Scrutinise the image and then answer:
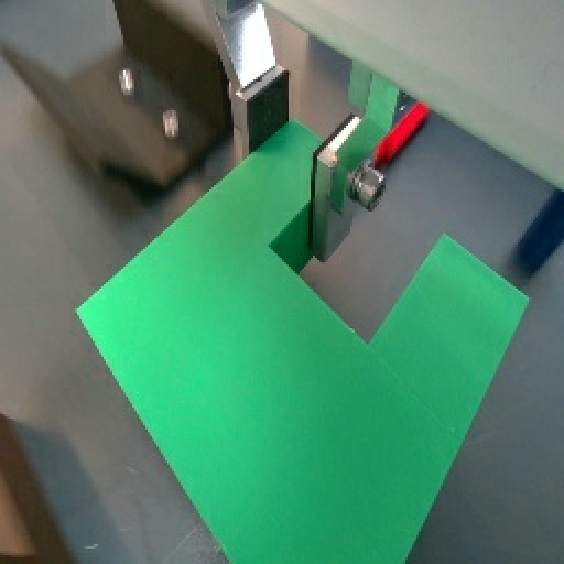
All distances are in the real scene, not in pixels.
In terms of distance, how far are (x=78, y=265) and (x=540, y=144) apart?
0.197 metres

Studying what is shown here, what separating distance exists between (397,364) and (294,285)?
40 millimetres

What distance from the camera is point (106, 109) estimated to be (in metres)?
0.232

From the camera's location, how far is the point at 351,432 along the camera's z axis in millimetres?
100

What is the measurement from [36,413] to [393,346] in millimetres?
150

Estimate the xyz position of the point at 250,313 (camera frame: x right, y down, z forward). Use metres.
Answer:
(-0.009, 0.008, 0.118)

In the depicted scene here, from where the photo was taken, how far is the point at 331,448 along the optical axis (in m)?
0.099

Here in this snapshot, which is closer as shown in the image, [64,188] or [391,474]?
[391,474]

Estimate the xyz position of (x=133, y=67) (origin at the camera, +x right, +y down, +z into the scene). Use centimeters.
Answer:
(-10.5, -11.9, 25.2)

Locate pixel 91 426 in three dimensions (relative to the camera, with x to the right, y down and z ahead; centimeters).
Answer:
(-7.9, 4.7, 14.7)

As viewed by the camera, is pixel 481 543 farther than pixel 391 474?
Yes

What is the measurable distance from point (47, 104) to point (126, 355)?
0.454 feet

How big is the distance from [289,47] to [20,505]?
0.274 meters

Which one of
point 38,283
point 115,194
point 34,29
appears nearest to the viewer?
point 38,283

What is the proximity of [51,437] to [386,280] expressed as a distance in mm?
164

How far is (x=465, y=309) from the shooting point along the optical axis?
0.387 feet

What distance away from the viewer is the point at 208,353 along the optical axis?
11.2 centimetres

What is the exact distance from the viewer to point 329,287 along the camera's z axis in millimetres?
177

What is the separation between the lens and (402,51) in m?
0.067

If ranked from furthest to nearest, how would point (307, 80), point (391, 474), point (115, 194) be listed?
point (307, 80) > point (115, 194) > point (391, 474)

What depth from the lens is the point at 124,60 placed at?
25.6 centimetres

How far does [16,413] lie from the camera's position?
149 millimetres

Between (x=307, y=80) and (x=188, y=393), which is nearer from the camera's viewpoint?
(x=188, y=393)
